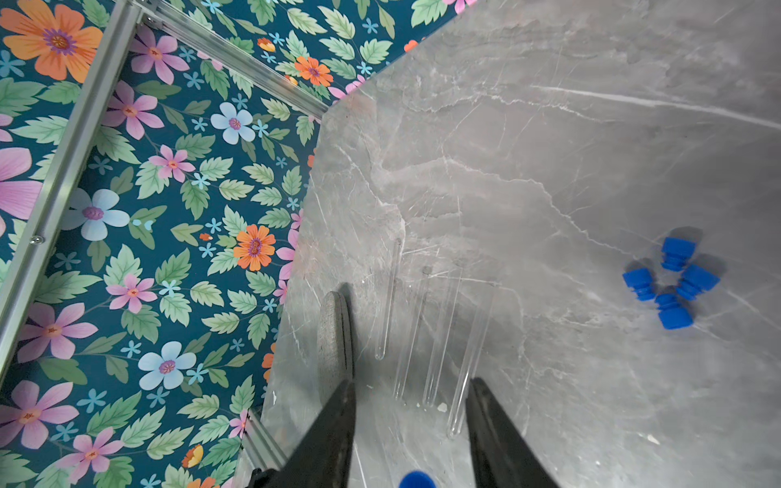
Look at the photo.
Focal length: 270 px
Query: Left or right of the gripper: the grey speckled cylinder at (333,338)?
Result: Left.
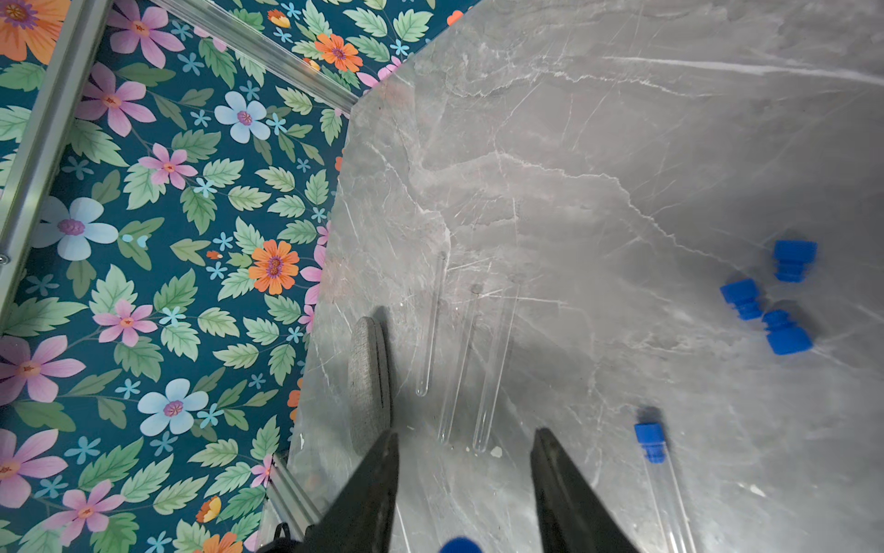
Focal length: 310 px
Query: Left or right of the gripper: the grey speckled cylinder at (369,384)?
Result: Left.
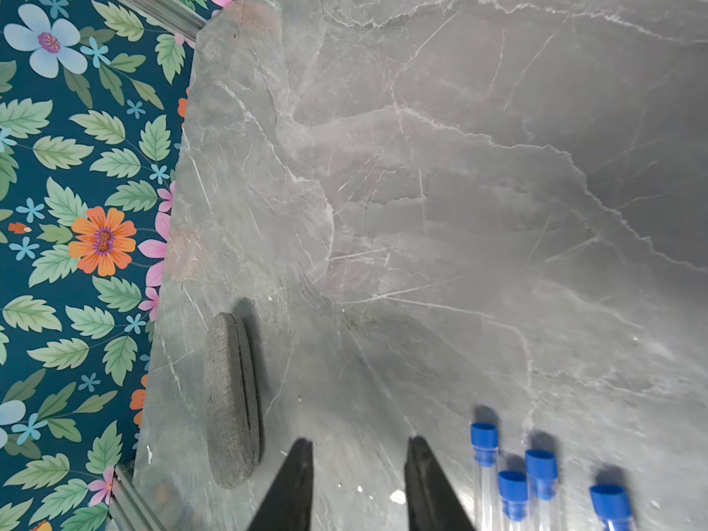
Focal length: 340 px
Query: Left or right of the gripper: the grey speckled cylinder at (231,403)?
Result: Left.
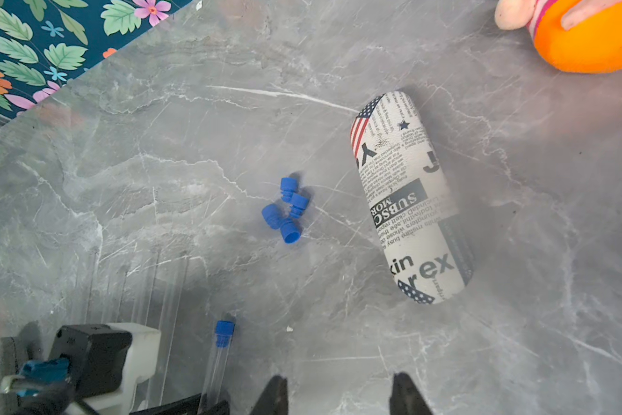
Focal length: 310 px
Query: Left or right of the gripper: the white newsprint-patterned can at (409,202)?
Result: Right.
